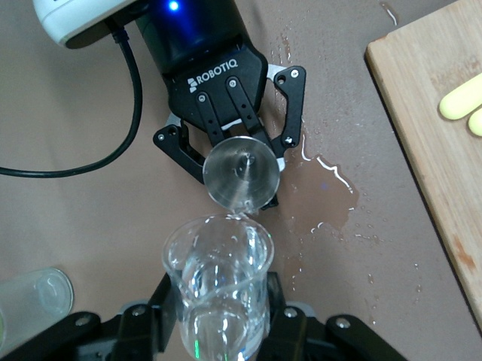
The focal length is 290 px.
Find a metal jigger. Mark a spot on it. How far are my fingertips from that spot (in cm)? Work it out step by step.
Where the fingertips would meet: at (223, 287), depth ≈ 16.4 cm
Metal jigger: at (239, 169), depth ≈ 17.9 cm
Forward = object depth - fingertip depth = 17.9 - 16.4 = 1.5 cm
Right of the fingertips ≈ 0.9 cm
Down from the fingertips ≈ -6.7 cm
Straight-line distance = sqrt(forward^2 + right^2 + down^2) = sqrt(1.5^2 + 0.9^2 + (-6.7)^2) = 6.9 cm
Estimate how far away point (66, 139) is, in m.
0.37
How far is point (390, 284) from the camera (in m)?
0.27
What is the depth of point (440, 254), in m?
0.26
